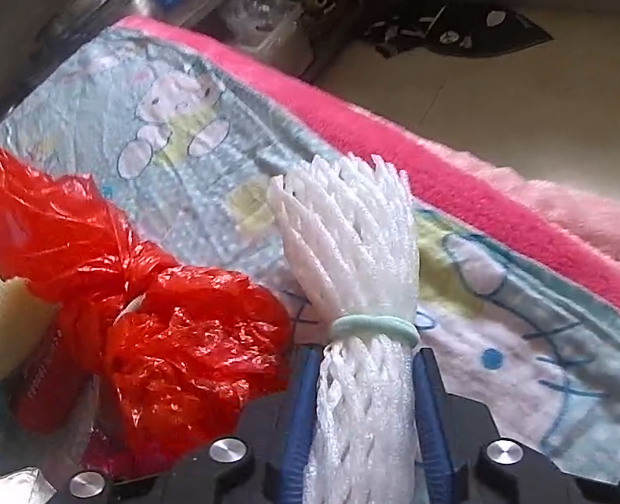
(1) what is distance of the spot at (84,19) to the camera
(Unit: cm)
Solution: 86 cm
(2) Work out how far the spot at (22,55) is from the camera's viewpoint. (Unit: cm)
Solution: 98 cm
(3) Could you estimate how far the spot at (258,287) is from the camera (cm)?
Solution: 15 cm
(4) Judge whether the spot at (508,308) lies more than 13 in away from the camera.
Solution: Nope
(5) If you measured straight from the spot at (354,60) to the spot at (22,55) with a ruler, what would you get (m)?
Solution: 0.97 m
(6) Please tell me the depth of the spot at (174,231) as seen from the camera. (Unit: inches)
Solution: 9 in
